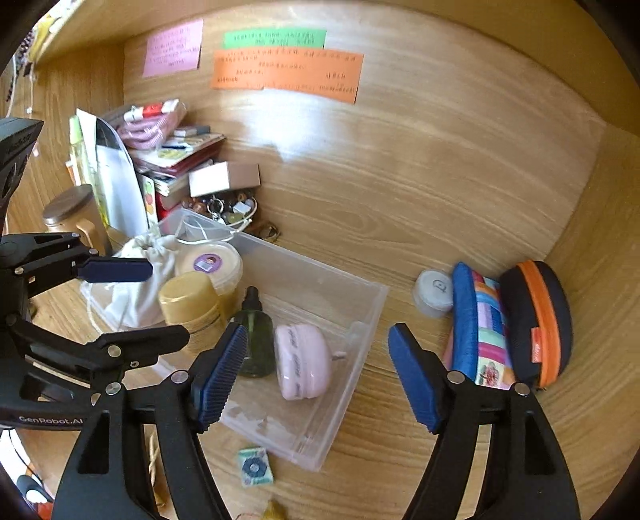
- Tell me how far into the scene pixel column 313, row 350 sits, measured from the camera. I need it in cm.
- Around 16.3 cm.
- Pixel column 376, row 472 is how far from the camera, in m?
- 0.154 m from the camera.
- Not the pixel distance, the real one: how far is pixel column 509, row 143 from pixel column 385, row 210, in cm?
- Approximately 18.3 cm.
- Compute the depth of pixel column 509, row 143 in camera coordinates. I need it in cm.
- Looks like 18.7 cm.
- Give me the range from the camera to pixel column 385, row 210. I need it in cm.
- That's 30.0 cm.
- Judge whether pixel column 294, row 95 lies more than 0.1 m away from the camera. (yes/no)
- yes
